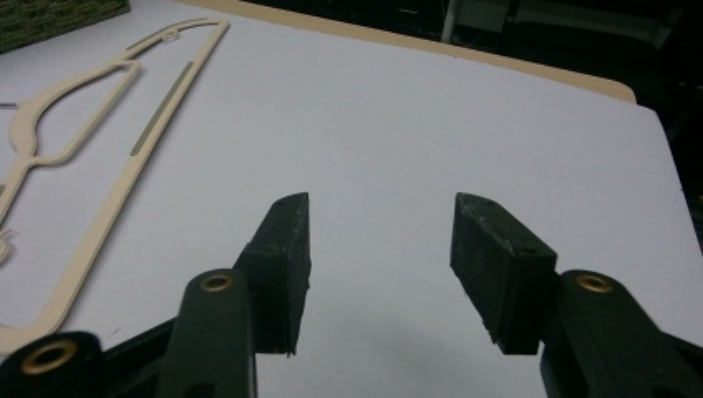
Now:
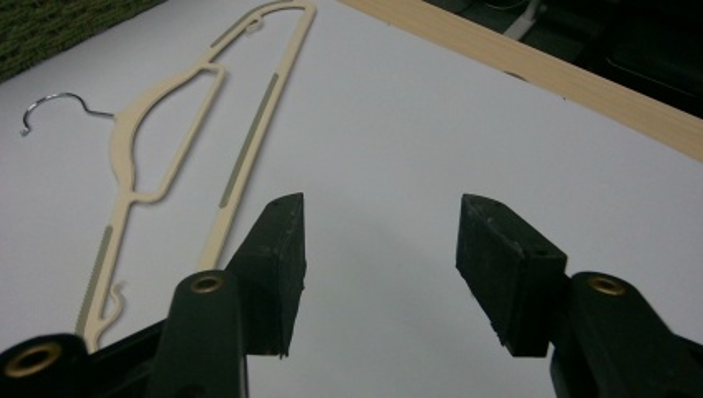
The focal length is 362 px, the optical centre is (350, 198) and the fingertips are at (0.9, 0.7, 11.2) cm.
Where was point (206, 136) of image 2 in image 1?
[118, 112]
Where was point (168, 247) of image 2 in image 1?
[70, 197]
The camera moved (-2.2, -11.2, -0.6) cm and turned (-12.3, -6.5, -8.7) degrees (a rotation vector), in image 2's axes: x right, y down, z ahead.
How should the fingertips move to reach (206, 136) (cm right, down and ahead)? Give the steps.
Match in image 1: (118, 112)
Lens distortion: small
Without the rotation = (118, 112) rotated by (12.3, 6.5, 8.7) degrees = (177, 0)
Shift in y = 0 − 136 = -136 px
Pixels from centre = 0 − 198 = -198 px
Depth = (focal length × move down − pixels from centre × move ahead) / shift = (362 × (-11.2) − (-198) × (-0.6)) / (-136) = (-4054.4 − 118.8) / (-136) = -4173.2 / (-136) = 30.7 cm
Right of the camera = (x − centre x) × depth / focal length = (206 − 350) × 30.7 / 362 = -12.2 cm
Down from the camera = (y − centre y) × depth / focal length = (136 − 198) × 30.7 / 362 = -5.3 cm
Offset = (right, down, depth) − fingertips = (-12.2, -5.3, 30.7) − (0.9, 0.7, 11.2) = (-13.1, -6.0, 19.5) cm
Would closing now pinch that exact spot? no
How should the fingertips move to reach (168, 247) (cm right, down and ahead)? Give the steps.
Match in image 1: (70, 197)
Lens distortion: small
Without the rotation = (70, 197) rotated by (12.3, 6.5, 8.7) degrees = (131, 83)
Shift in y = 83 − 247 = -164 px
Pixels from centre = 83 − 198 = -115 px
Depth = (focal length × move down − pixels from centre × move ahead) / shift = (362 × (-11.2) − (-115) × (-0.6)) / (-164) = (-4054.4 − 69) / (-164) = -4123.4 / (-164) = 25.1 cm
Right of the camera ≈ -12.8 cm
Down from the camera ≈ 3.5 cm
Offset = (right, down, depth) − fingertips = (-12.8, 3.5, 25.1) − (0.9, 0.7, 11.2) = (-13.7, 2.8, 13.9) cm
Would closing now pinch that exact spot? no
